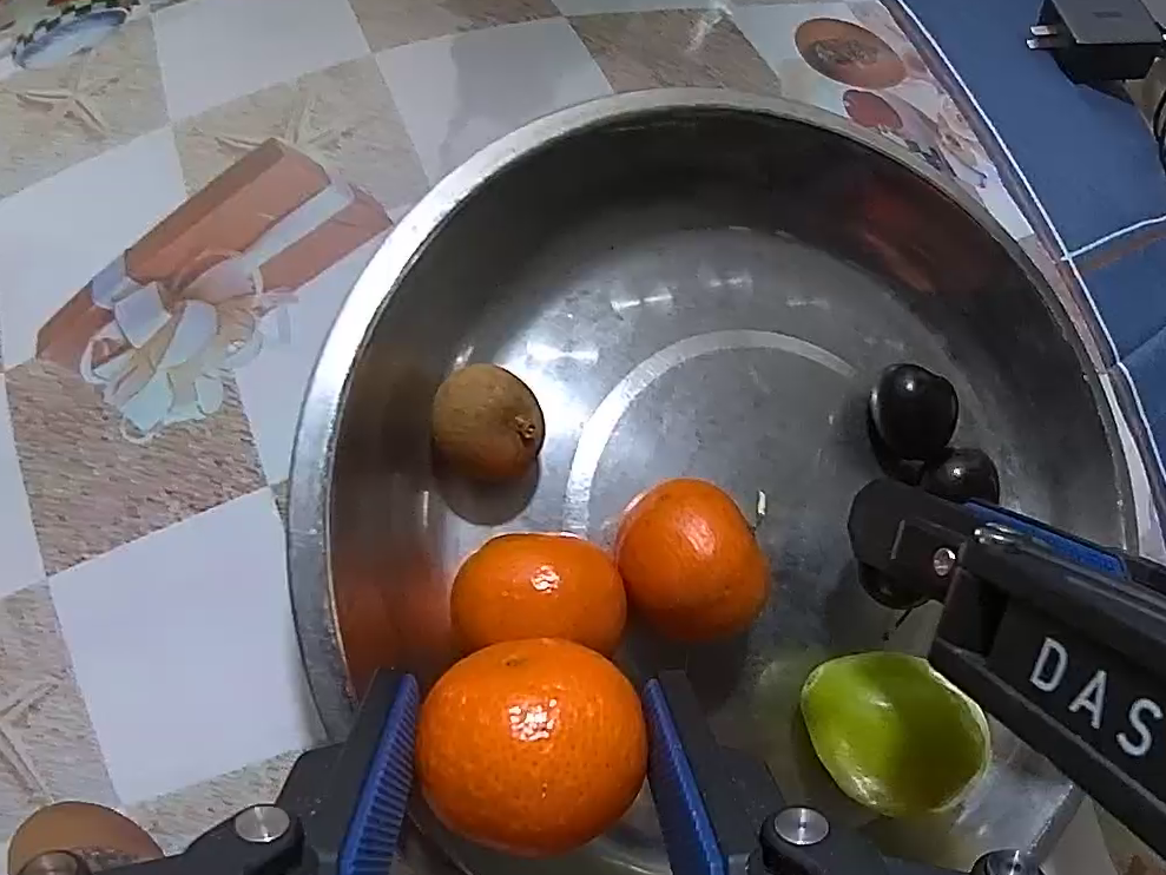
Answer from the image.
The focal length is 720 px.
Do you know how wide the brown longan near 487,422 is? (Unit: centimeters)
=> 2.5 cm
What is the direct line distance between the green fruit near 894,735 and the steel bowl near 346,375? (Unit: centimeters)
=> 14.3 cm
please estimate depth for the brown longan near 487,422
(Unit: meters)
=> 0.152 m
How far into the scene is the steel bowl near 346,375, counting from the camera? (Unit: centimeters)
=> 14.1 cm
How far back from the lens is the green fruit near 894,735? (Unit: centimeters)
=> 14.2 cm
